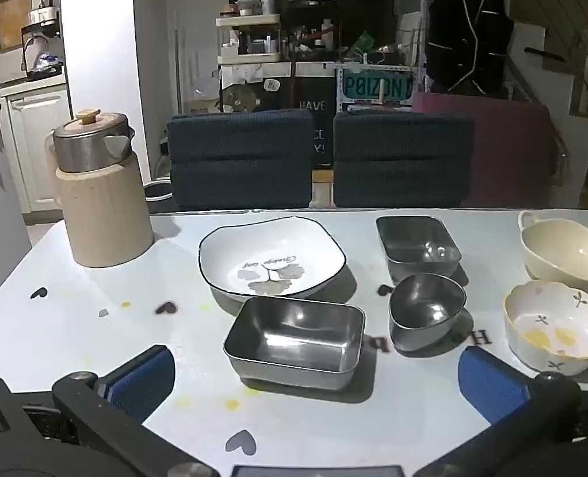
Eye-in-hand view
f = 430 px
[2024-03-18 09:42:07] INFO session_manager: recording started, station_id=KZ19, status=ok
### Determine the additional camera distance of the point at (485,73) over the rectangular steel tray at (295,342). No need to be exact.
1.5 m.

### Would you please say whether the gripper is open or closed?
The gripper is open, with its two blue-padded fingers spread wide apart.

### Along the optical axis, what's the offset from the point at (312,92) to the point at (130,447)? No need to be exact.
-2.1 m.

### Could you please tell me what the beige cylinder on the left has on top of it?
A metal pot-like container with a wooden-looking knob on its lid is on top of the beige cylinder.

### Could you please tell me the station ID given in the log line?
The station ID in the log line is KZ19.

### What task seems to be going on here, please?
The gripper seems to be getting ready to pick up or arrange the dishes on the table, though the exact task isn't clear.

